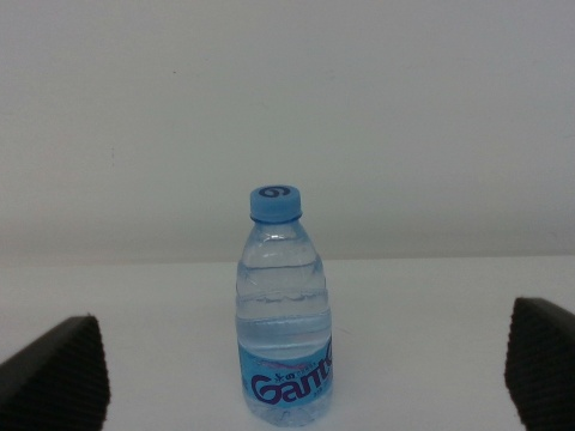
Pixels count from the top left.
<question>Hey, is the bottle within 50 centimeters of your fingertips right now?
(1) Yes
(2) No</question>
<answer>(1)</answer>
